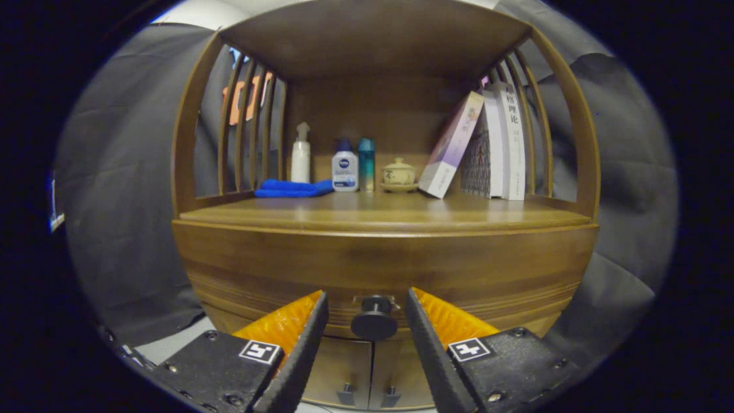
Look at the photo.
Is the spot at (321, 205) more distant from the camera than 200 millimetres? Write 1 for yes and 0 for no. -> 1
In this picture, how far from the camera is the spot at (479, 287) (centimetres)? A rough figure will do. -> ~16 centimetres
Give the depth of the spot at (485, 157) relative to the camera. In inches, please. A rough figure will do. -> ~14 inches
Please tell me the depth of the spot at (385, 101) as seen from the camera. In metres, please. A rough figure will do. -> ~0.48 metres
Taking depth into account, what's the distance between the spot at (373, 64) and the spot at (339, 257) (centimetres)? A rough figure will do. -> ~51 centimetres
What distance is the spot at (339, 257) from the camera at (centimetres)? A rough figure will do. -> ~17 centimetres
